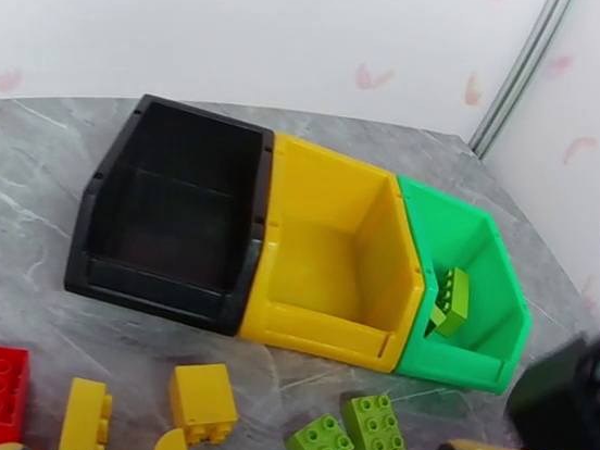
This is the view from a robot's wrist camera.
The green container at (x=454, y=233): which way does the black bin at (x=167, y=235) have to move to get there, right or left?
right

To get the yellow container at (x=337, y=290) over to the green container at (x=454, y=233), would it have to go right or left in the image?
right

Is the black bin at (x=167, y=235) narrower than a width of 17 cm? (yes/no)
yes

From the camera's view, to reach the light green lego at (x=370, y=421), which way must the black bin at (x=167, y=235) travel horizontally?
right

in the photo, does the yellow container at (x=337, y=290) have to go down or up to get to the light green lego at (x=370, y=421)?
down

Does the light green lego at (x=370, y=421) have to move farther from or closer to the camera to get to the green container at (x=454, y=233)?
farther

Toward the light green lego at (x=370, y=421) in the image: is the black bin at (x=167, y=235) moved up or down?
down

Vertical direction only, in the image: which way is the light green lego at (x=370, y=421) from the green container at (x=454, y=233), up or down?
down

